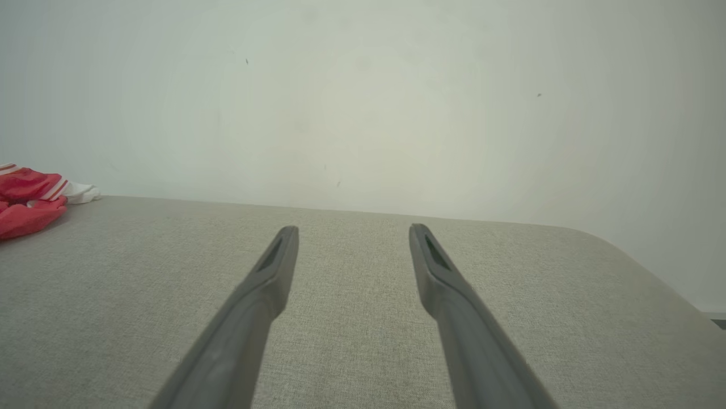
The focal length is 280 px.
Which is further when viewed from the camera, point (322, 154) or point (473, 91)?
point (322, 154)

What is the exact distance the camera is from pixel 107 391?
193 mm

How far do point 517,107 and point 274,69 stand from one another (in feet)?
1.606

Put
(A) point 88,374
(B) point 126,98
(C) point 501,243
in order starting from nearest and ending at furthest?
(A) point 88,374
(C) point 501,243
(B) point 126,98

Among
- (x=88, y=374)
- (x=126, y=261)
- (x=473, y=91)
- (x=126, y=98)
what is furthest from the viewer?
(x=126, y=98)

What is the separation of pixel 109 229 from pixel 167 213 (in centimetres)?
7.7

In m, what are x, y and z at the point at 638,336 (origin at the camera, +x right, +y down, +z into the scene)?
(0.258, 0.102, 0.250)

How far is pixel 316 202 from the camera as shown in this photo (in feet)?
2.163

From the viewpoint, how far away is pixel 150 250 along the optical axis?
1.110ft

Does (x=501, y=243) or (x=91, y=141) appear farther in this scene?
(x=91, y=141)

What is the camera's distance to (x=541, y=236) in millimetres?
429

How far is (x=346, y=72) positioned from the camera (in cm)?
54.5

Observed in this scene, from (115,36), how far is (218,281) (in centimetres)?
65.4

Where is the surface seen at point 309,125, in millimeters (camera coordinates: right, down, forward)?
(-118, -219, 591)

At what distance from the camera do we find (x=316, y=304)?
0.884 ft

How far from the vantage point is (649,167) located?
0.542m

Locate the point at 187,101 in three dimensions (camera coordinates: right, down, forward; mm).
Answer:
(-389, -278, 597)

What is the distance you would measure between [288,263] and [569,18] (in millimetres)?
659

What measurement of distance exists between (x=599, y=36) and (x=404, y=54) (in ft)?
1.146

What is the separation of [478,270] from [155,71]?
0.746 meters

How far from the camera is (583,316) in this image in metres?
0.270

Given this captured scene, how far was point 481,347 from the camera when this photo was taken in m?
0.064

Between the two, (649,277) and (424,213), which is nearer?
(649,277)
